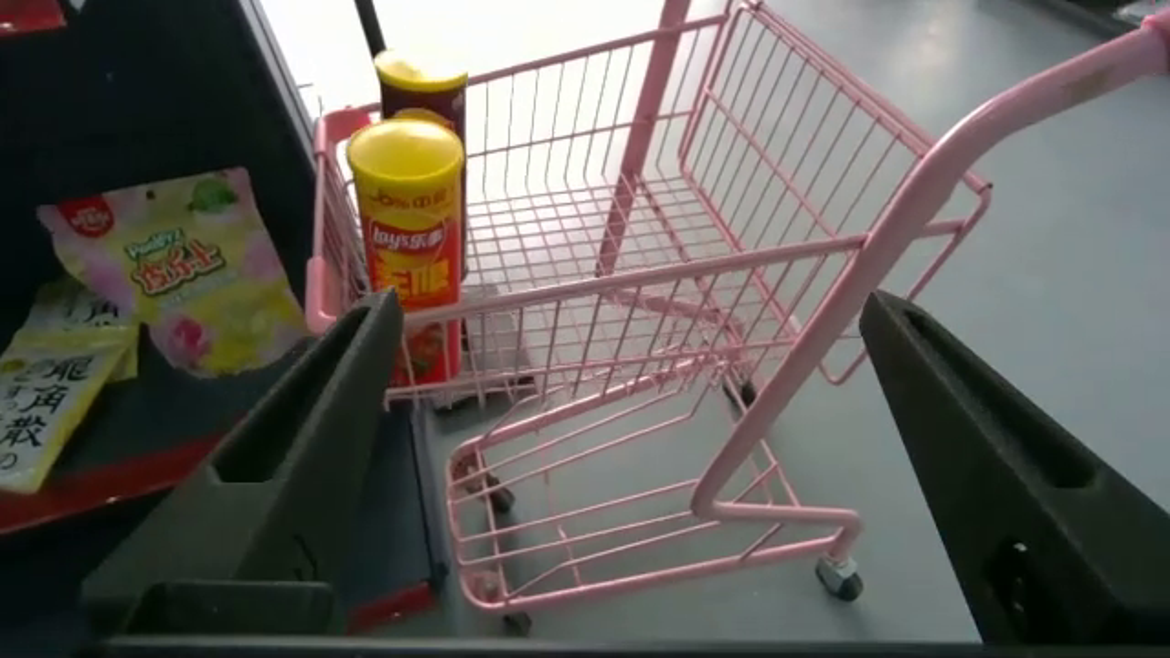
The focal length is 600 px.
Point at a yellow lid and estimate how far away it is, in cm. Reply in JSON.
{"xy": [415, 74], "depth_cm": 43.5}
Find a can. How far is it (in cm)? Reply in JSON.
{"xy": [404, 152], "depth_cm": 34.9}
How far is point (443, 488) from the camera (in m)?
1.057
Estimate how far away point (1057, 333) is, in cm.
131.8
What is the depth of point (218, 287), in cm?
58.1
